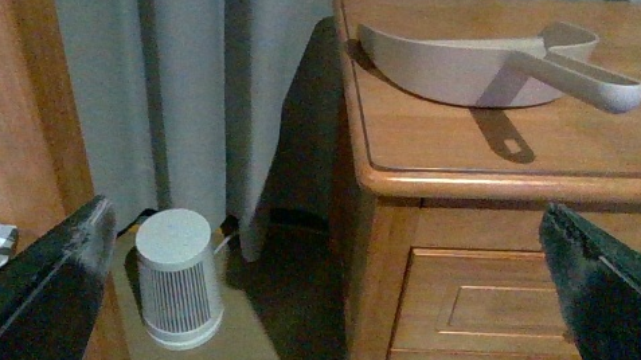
the dustpan handle @ (609, 92) distance (gripper tips): 12.1 inches
